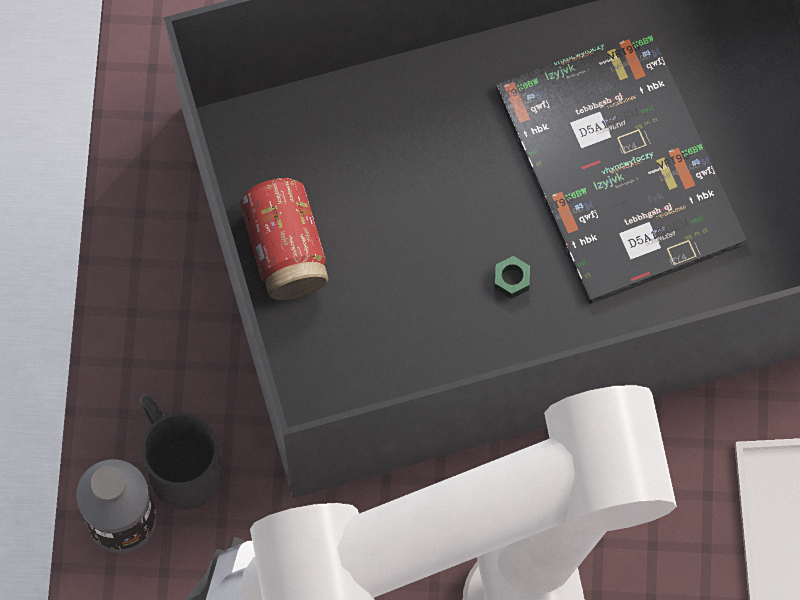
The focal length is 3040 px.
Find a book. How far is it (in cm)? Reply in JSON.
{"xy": [620, 165], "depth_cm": 287.0}
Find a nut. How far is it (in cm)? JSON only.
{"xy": [515, 266], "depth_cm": 284.3}
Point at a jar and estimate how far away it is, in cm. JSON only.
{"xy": [284, 238], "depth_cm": 279.8}
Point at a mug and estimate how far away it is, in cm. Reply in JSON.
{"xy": [180, 457], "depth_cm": 279.8}
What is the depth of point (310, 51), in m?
2.853
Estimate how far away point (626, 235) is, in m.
2.848
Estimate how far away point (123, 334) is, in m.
2.839
